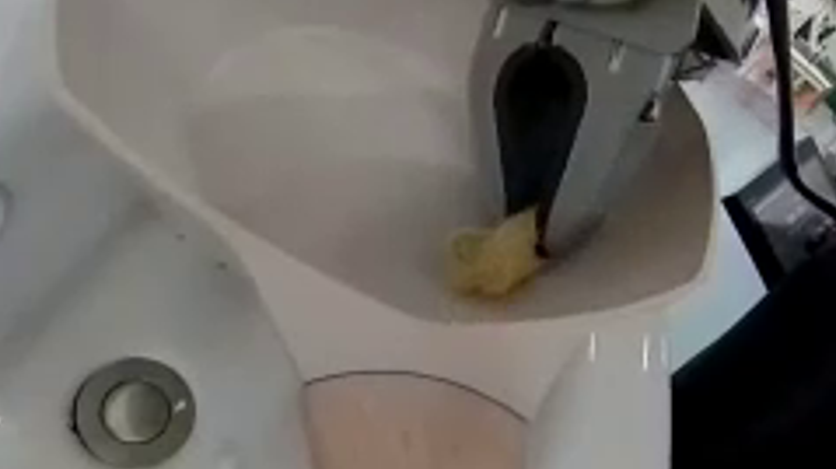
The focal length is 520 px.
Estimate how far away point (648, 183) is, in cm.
23.1
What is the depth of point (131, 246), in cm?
28.3
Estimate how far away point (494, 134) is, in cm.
24.4
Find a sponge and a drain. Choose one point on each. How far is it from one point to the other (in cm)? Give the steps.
Sponge: pixel (501, 257), depth ≈ 23.2 cm
Drain: pixel (134, 407), depth ≈ 24.5 cm
Offset in the image plane ≈ 19.8 cm
Depth offset = 24.5 - 23.2 = 1.3 cm
Straight-line distance = √(offset in the image plane² + depth offset²) = √(19.8² + 1.3²) = 19.8 cm
